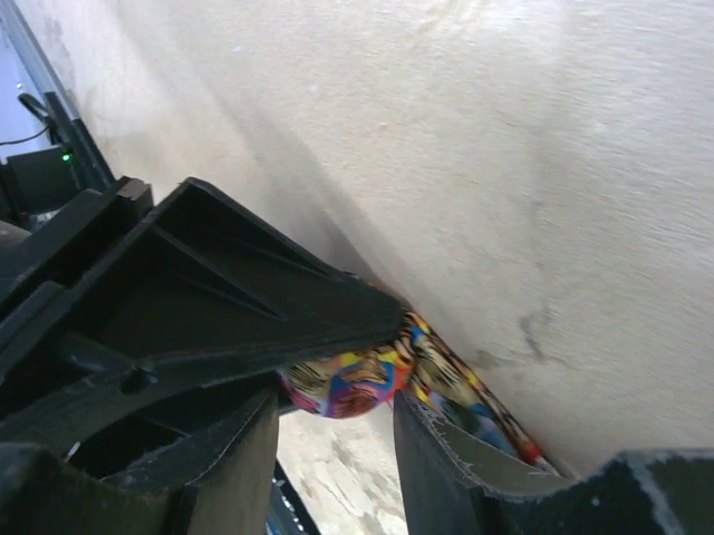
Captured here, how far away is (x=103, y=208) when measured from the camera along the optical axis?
139 mm

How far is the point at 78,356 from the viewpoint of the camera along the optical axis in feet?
0.370

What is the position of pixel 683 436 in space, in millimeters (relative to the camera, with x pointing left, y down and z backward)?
(-69, 36, -103)

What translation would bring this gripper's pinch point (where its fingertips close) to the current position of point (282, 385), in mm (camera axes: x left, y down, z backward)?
(18, 2, -19)

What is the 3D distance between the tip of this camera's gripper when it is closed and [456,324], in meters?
0.043

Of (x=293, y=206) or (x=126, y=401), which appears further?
(x=293, y=206)

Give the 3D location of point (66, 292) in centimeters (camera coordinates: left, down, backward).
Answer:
(7.3, 0.6, -11.8)

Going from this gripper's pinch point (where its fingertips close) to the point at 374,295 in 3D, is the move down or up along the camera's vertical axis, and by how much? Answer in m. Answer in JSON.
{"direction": "up", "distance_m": 0.029}

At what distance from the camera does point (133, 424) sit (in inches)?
5.87

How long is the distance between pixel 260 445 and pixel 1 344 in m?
0.063

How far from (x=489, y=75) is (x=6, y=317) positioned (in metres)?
0.129

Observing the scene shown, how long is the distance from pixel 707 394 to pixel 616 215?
1.54 inches

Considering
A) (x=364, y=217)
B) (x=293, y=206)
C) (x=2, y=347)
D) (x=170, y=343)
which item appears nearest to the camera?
(x=2, y=347)

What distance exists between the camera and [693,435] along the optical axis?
10.1 cm

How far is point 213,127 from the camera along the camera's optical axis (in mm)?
234

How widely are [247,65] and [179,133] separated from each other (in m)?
0.100

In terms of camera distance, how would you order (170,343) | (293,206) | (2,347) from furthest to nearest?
(293,206) → (170,343) → (2,347)

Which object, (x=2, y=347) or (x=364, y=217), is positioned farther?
(x=364, y=217)

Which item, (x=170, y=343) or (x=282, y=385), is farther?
(x=282, y=385)

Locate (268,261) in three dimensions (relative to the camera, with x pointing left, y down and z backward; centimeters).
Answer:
(2.8, -0.2, -15.4)

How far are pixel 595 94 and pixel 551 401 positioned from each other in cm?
7.6

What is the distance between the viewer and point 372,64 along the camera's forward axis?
0.137 meters

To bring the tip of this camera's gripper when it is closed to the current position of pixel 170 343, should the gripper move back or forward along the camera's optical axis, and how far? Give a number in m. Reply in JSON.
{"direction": "back", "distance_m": 0.018}

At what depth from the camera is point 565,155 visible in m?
0.102

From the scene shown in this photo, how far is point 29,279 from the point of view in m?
0.120

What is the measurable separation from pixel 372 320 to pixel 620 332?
0.068m

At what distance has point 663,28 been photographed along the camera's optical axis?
0.081m
